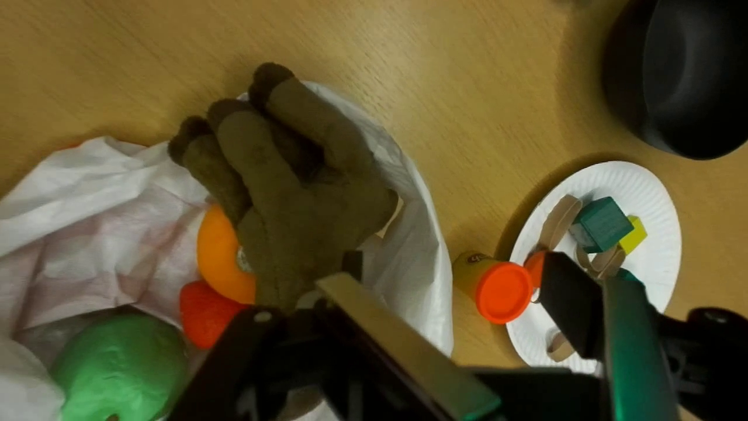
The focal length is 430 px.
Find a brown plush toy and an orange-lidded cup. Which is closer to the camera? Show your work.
Brown plush toy: pixel (279, 156), depth ≈ 21.6 cm
Orange-lidded cup: pixel (494, 281), depth ≈ 33.8 cm
Compare the depths: 21.6 < 33.8
Closer to the camera: brown plush toy
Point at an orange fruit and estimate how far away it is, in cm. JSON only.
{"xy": [232, 282], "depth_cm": 25.9}
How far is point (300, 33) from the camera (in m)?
0.291
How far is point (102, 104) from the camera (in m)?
0.263
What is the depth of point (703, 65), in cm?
40.5
